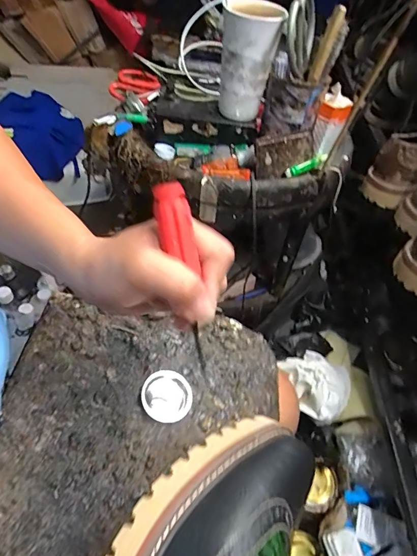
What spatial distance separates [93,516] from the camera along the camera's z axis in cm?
28.0

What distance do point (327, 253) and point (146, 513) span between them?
94.0 centimetres

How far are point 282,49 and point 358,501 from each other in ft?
2.365

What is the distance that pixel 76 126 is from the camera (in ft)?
4.215

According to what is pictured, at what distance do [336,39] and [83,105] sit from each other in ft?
3.783

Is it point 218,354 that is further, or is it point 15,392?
point 218,354

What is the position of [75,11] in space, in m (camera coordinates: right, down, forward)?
(-0.444, -0.889, 1.259)

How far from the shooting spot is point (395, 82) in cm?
76.0

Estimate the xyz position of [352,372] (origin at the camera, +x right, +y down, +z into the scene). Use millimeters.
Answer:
(290, 190, 760)

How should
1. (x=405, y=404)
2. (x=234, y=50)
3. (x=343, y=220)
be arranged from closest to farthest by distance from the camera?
(x=234, y=50) → (x=405, y=404) → (x=343, y=220)

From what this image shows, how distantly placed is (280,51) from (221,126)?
0.418 ft

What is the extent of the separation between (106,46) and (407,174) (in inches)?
47.26

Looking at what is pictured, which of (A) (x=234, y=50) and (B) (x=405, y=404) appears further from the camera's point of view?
(B) (x=405, y=404)

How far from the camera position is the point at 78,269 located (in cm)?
27.5

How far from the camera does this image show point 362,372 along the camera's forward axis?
75.2 centimetres

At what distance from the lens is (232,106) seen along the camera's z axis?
0.562 m

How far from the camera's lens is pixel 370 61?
882mm

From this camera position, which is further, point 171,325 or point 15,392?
point 171,325

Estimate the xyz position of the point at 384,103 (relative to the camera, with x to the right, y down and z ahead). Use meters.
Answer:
(0.392, -0.390, 0.841)

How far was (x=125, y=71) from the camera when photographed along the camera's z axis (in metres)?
0.691

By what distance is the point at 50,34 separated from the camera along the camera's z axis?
4.285 ft

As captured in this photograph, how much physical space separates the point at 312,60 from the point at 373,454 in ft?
2.113

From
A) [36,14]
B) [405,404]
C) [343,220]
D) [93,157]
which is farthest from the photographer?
[36,14]
